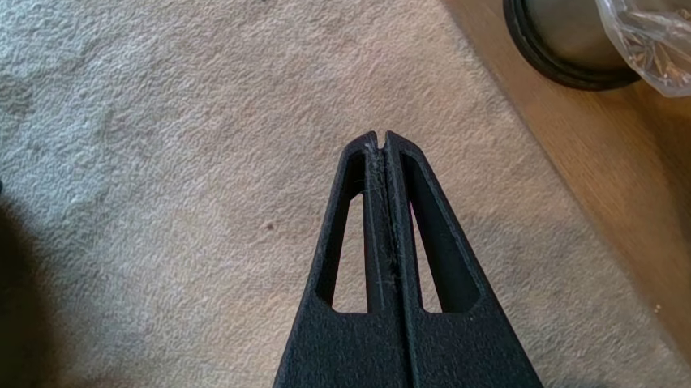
Q: Judge whether point (559, 215) lies more than 500 mm away from the camera. Answer in JSON.
A: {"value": true}
Q: Does point (383, 6) fall at a range of less than 900 mm from the camera? Answer in JSON.
A: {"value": true}
Q: Range to point (79, 262) (mm)? Answer in JSON.
A: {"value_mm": 643}
